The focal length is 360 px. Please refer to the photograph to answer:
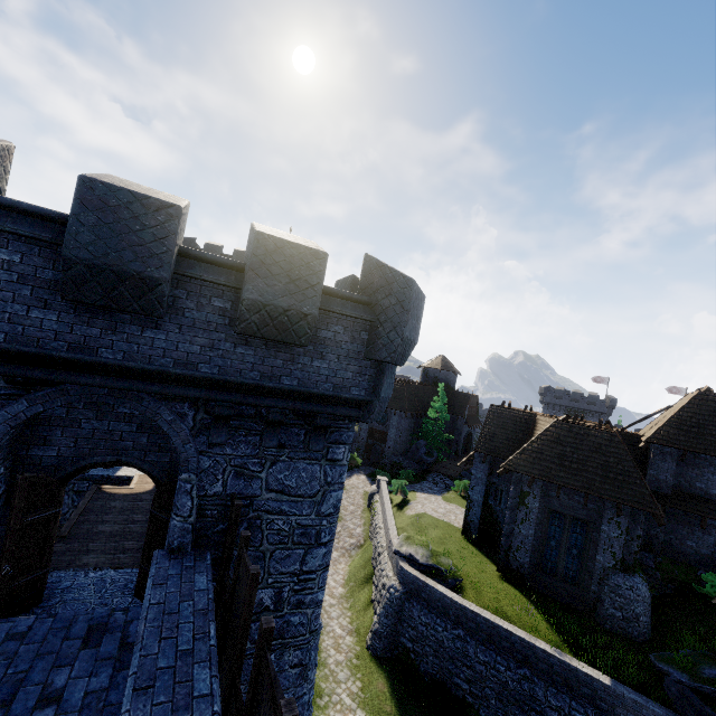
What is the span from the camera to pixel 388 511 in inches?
1040

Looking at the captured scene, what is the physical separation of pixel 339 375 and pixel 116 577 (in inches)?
262

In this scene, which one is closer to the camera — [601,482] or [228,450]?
[228,450]

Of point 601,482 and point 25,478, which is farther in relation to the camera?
point 601,482

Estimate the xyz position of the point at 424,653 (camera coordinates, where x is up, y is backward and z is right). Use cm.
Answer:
(-1404, -1698, 316)

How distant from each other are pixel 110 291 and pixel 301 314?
9.73ft

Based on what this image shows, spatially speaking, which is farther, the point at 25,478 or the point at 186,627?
the point at 25,478

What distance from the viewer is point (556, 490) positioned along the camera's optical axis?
19.2 meters

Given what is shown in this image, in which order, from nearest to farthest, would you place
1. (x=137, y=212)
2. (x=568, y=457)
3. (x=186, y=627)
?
(x=186, y=627) < (x=137, y=212) < (x=568, y=457)

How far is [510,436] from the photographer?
78.5 feet

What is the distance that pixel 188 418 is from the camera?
266 inches

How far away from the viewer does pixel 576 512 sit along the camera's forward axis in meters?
18.6

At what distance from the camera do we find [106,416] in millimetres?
7090

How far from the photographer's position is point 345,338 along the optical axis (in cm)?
746

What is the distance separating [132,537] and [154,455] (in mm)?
3746

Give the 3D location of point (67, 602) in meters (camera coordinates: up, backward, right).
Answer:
(-4.74, -6.95, -5.63)

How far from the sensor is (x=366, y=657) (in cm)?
1831

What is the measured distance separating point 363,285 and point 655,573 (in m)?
22.2

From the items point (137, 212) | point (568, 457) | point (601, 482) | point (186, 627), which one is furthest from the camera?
point (568, 457)

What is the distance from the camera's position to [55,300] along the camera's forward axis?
5.47 meters

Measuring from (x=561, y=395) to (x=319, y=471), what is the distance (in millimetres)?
68075

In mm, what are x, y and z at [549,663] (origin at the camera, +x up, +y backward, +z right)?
(-12553, -14688, 7872)

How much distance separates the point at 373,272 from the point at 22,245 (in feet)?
19.1
